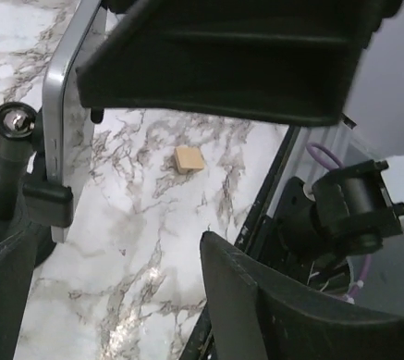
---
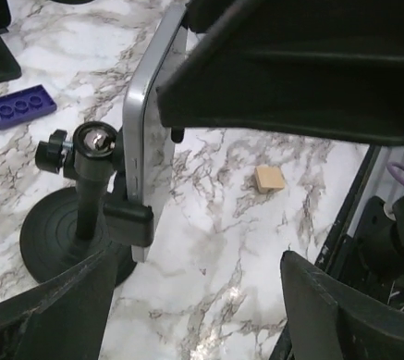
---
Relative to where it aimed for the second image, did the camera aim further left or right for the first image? right
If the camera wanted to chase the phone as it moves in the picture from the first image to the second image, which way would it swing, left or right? right
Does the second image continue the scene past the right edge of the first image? no
